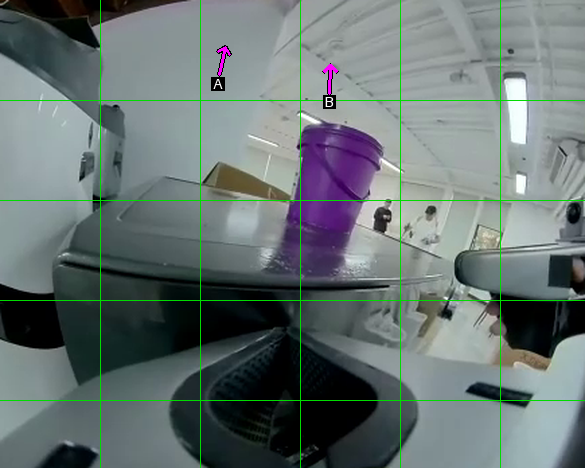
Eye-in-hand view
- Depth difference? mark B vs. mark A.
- Roughly 104 centimeters farther from the camera.
